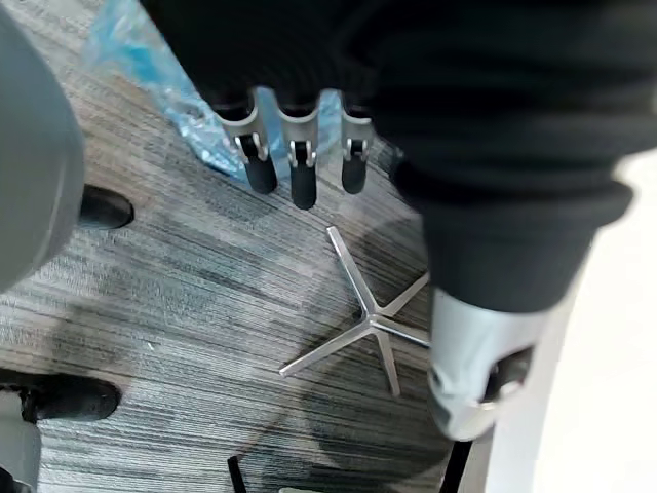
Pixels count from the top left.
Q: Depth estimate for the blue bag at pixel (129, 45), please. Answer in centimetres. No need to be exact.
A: 26 centimetres
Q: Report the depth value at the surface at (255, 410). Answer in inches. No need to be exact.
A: 24 inches
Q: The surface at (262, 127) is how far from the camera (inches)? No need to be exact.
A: 6 inches
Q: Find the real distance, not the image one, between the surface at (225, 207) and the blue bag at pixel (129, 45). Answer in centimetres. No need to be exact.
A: 33 centimetres
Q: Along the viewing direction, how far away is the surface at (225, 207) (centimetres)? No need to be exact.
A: 57 centimetres
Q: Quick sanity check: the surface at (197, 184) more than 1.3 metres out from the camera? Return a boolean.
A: False
